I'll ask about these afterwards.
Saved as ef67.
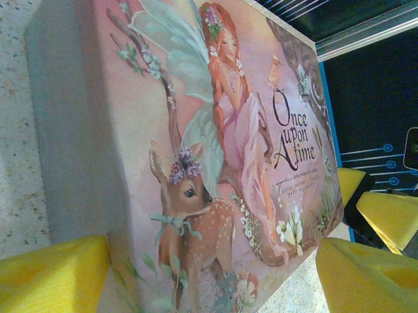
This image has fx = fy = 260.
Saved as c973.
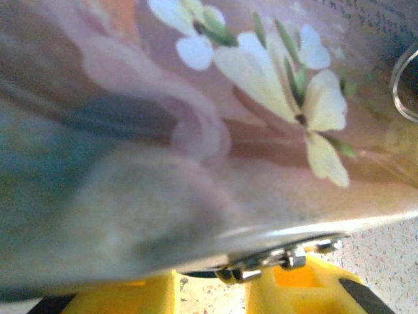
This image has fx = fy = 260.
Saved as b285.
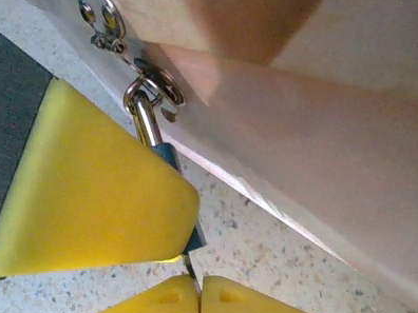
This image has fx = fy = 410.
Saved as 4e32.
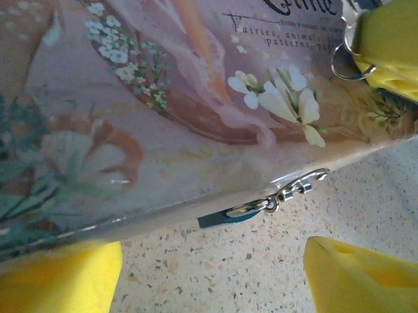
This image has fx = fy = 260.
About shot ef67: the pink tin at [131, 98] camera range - 0.09 m
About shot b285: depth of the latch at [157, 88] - 0.10 m
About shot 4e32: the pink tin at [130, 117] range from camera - 0.05 m
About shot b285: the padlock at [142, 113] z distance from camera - 0.10 m
